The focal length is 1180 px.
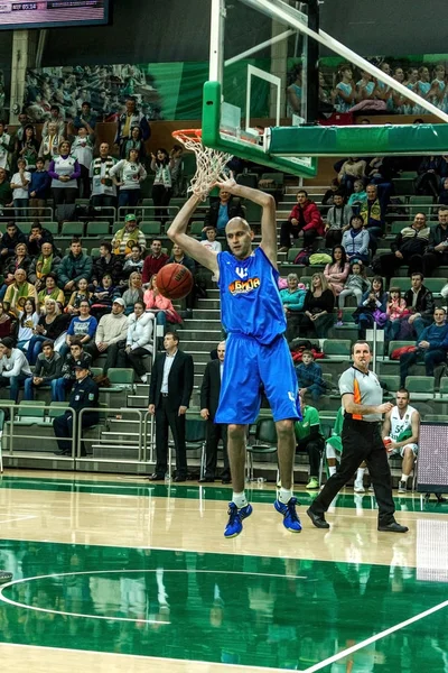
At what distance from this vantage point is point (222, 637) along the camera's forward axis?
21.7ft

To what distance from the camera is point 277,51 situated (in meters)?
9.90

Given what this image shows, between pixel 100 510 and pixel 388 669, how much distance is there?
7138 mm

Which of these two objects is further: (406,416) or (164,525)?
(406,416)

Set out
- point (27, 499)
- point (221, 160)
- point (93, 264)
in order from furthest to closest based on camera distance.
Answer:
point (93, 264) → point (27, 499) → point (221, 160)

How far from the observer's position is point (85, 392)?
1741 cm

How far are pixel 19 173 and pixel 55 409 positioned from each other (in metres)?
7.55

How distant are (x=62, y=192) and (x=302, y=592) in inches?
643

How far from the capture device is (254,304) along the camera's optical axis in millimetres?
7637

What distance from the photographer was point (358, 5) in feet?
80.0

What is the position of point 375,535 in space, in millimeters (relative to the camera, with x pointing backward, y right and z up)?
(-11180, 1434, -1878)

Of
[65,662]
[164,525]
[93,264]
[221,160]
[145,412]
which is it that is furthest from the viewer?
[93,264]

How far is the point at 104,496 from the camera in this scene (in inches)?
558

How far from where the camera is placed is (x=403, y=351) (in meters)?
16.5

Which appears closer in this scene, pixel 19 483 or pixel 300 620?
pixel 300 620

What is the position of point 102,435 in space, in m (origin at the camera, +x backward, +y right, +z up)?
(-17.59, -1.81, -1.47)

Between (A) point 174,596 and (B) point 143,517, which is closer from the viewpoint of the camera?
(A) point 174,596

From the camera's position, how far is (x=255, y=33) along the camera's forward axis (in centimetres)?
959

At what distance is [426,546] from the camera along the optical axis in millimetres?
10453

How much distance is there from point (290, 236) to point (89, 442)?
17.5ft

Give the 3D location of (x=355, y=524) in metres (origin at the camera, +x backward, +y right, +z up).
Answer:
(-12.05, 1.34, -1.91)

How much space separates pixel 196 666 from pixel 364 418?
5.75 meters

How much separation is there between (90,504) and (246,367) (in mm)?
6204
